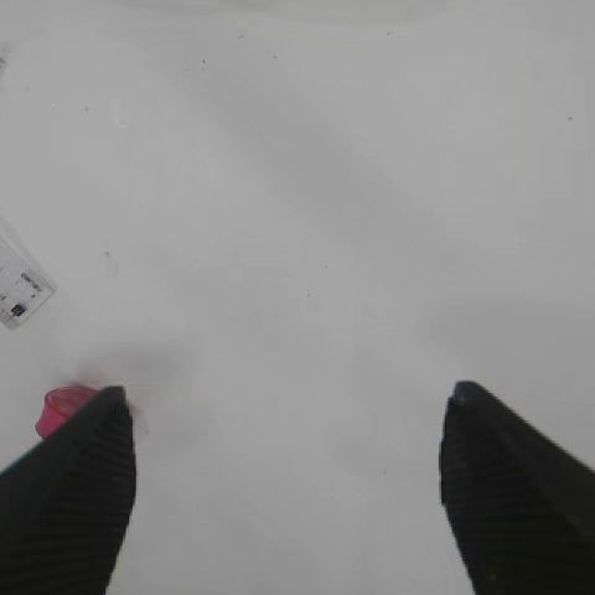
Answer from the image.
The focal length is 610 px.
### Describe the pink sharpener's position with the gripper's fingertips as the reference point: three values x, y, z in centimeters, camera axes x right, y up, z backward.
-10.9, -3.7, -17.5

